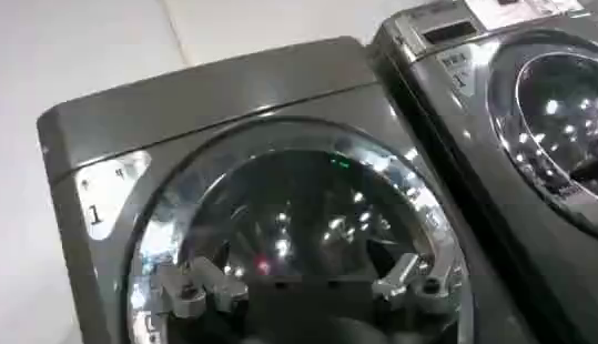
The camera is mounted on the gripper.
Q1. How far does the camera sit from pixel (213, 9), in millimetres?
A1. 1642

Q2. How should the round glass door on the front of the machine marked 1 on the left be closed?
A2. gently, without slamming it

Q3. Which one's further back, the dryer door seen at (295, 244) or pixel (480, 109)?
A3. pixel (480, 109)

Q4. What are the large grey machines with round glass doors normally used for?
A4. washing or drying laundry

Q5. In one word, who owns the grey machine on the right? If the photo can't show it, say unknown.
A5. unknown

